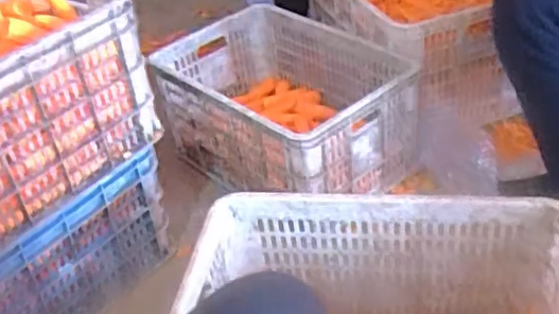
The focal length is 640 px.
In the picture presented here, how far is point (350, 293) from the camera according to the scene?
109.1 centimetres

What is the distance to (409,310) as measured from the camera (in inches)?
43.02

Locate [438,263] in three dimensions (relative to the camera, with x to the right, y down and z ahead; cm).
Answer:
(25.2, 16.9, 101.5)

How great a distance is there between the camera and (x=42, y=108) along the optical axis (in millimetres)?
974

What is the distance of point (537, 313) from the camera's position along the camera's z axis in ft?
3.40

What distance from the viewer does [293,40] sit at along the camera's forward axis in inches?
61.08

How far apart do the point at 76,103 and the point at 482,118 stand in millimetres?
978

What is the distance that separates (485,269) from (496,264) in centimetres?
2.1

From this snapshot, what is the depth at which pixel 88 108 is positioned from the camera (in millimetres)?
1043

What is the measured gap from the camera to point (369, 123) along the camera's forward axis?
4.103 ft

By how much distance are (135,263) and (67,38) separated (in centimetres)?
47.6

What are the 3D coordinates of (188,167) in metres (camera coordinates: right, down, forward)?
(-0.214, 0.024, 1.519)

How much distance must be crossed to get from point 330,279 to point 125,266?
1.323 feet

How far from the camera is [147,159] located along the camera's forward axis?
117.6 cm

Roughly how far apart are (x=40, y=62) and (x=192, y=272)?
0.37 metres

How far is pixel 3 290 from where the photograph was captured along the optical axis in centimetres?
102.0

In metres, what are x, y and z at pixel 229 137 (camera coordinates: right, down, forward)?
(-0.103, -0.040, 1.333)

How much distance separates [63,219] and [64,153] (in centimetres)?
11.4
